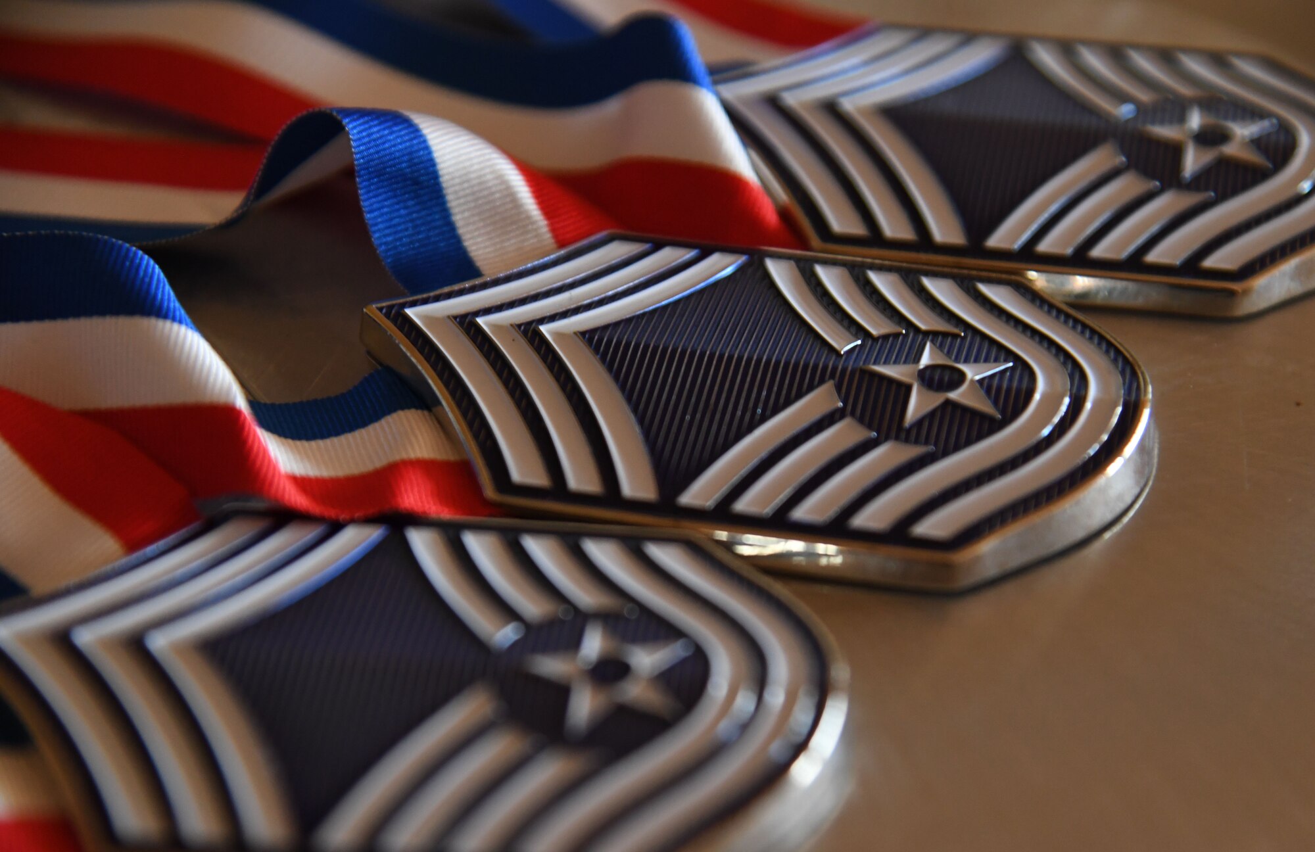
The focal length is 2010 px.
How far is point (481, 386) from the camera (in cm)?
18.0
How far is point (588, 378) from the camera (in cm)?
18.1
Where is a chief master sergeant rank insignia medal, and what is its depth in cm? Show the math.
Location: (785, 406)
Edge pixels: (371, 347), (1153, 452)
Apparent size = √((1153 − 371)² + (452 − 347)²) = 789 px
Real size ≈ 7.0 cm
Distance from the camera = focal length × real size / apparent size = 2010 × 7.0 / 789 = 17.8 cm
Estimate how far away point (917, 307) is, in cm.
19.1
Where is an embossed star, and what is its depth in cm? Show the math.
Location: (610, 676)
Edge pixels: (526, 669), (692, 651)
Apparent size = √((692 − 526)² + (669 − 651)²) = 167 px
Real size ≈ 1.3 cm
Distance from the camera = focal length × real size / apparent size = 2010 × 1.3 / 167 = 15.6 cm
